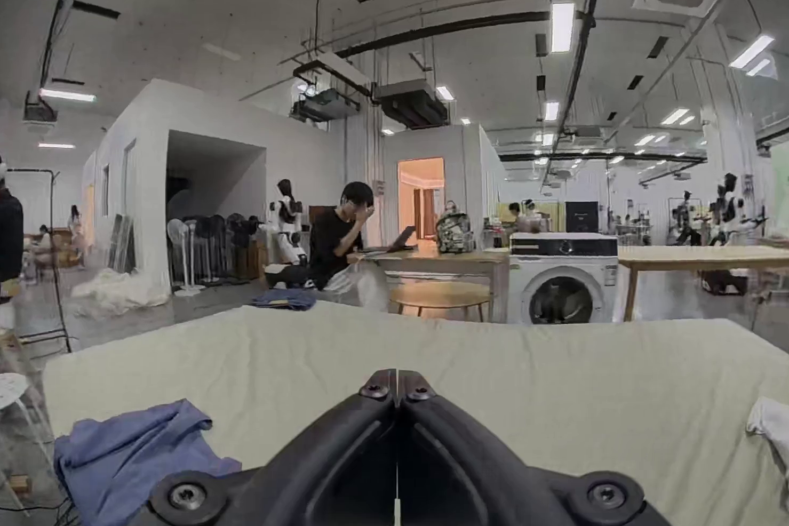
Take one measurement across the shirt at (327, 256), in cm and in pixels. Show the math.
Actual size ~ 52.6 cm
Edges: (324, 286), (334, 210)
Size in the image = sqrt((334 - 324)**2 + (286 - 210)**2) = 77 px
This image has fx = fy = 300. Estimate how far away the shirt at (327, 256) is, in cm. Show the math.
Depth = focal length * actual size / size in the image = 300 * 52.6 / 77 = 204.9 cm
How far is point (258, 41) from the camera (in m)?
5.68
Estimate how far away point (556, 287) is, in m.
1.45
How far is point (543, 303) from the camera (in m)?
1.49
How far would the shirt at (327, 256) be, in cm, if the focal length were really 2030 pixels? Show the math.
Depth = focal length * actual size / size in the image = 2030 * 52.6 / 77 = 1386.7 cm
